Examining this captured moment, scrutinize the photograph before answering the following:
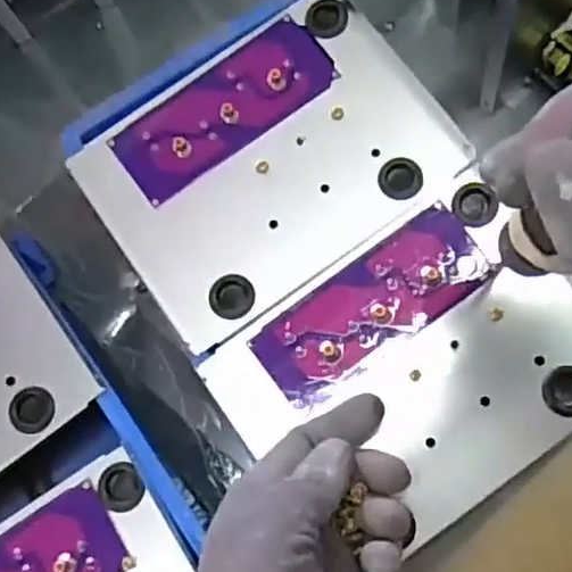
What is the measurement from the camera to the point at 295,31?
1.485 ft

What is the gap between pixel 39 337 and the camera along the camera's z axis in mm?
418

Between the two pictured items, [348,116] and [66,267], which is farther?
[66,267]

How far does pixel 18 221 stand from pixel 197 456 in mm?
217

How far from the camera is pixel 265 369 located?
1.346ft

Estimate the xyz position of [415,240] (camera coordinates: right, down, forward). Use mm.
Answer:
(74, -26, 420)

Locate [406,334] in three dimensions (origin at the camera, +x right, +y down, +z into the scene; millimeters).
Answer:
(67, 27, 409)

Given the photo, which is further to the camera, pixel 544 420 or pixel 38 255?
pixel 38 255

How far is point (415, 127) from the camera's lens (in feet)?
1.427

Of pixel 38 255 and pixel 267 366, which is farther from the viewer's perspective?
pixel 38 255

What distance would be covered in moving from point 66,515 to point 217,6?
17.88 inches

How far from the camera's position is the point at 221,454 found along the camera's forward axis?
0.489m

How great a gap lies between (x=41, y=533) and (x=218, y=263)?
17.7cm

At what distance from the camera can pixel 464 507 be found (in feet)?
1.290

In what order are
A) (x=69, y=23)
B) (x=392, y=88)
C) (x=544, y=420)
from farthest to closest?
1. (x=69, y=23)
2. (x=392, y=88)
3. (x=544, y=420)

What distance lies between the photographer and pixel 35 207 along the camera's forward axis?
543mm

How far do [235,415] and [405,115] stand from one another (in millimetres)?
201

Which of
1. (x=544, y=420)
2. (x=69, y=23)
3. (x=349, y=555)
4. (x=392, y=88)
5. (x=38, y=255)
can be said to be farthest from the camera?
(x=69, y=23)

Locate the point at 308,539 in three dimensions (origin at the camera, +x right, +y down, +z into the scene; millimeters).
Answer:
(10, 110, 319)

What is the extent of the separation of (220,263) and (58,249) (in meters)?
0.160

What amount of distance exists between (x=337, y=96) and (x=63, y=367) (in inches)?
8.88

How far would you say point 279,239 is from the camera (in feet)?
1.409

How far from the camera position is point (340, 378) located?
406 mm
